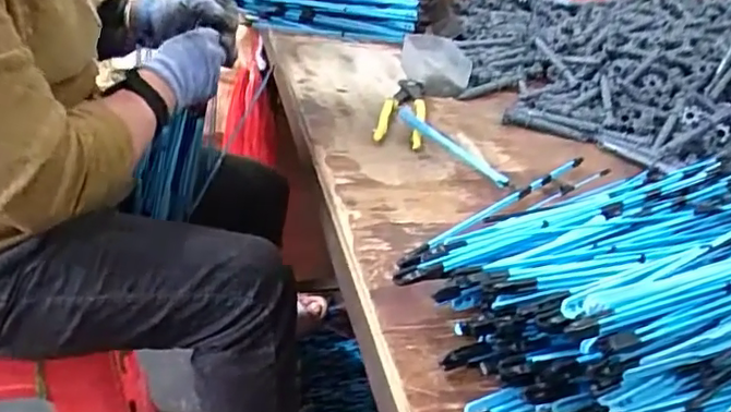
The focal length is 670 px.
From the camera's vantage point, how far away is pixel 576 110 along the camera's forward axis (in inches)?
31.04

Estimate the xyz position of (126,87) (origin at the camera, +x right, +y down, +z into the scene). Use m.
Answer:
(-0.248, -0.122, 0.687)

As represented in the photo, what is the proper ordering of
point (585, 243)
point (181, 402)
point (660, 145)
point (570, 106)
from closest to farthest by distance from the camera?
point (585, 243) < point (660, 145) < point (570, 106) < point (181, 402)

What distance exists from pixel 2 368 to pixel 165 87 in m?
0.378

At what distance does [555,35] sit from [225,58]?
47.1cm

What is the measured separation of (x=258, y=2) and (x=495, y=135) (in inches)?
18.13

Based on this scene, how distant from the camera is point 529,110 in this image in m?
0.788

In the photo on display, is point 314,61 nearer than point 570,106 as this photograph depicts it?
No

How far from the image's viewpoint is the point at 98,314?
712 millimetres

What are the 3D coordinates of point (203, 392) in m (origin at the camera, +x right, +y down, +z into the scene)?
(-0.192, 0.222, 0.792)

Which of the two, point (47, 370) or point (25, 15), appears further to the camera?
point (47, 370)

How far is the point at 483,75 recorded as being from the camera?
0.865m

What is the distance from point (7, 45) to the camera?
0.518m

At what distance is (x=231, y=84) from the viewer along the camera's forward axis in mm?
1225

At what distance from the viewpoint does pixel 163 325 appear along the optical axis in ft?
2.419

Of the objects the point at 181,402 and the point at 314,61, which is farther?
the point at 181,402

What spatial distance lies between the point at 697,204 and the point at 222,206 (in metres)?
0.734

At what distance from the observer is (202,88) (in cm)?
78.4

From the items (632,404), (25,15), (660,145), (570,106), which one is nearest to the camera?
(632,404)

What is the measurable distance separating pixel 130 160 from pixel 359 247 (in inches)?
10.81

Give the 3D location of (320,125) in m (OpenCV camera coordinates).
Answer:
(-0.048, -0.084, 0.700)

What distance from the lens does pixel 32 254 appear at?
67.5 centimetres

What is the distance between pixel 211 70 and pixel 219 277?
24.8 centimetres
